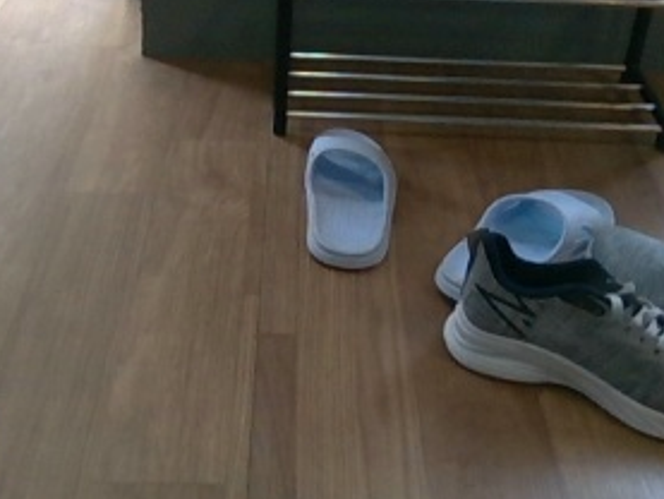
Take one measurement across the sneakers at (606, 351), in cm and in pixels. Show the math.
Physical size ≈ 10.0 cm
Edge pixels: (589, 398), (631, 283)
Size in pixels = sqrt((631 - 589)^2 + (398 - 283)^2) = 122 px
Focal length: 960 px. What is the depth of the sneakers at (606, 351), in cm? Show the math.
Depth = focal length * physical size / size in pixels = 960 * 10.0 / 122 = 78.7 cm
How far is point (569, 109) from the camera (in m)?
1.296
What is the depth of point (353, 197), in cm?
103.7
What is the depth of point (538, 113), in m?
1.264
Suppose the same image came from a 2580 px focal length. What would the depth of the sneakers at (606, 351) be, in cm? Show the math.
Depth = focal length * physical size / size in pixels = 2580 * 10.0 / 122 = 211.5 cm
